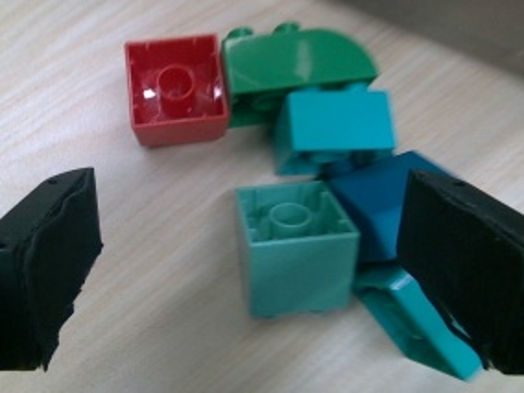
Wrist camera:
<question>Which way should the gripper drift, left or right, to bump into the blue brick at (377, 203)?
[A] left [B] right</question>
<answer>[B] right</answer>
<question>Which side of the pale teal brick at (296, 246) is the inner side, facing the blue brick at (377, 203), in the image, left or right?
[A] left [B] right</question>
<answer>[B] right</answer>
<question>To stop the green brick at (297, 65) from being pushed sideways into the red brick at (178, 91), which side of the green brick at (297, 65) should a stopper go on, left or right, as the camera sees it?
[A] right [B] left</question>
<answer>[B] left</answer>
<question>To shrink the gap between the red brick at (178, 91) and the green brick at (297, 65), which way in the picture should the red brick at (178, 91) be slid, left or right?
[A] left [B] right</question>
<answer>[B] right</answer>
